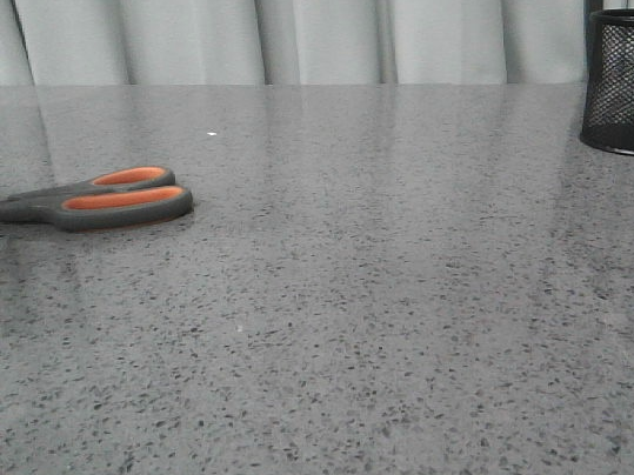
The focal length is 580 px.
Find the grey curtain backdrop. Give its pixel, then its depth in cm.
(201, 11), 63.9 cm
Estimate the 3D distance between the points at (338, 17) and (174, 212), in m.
0.396
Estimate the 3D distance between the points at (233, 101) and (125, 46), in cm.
14.9
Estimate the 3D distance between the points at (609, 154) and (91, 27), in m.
0.562
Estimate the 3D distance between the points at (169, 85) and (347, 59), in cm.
22.4
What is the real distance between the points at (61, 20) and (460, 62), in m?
0.448
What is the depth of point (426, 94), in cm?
68.1
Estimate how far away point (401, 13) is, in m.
0.659
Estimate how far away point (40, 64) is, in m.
0.661
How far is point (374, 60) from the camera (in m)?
0.678
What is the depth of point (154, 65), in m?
0.706
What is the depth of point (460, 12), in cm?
63.7
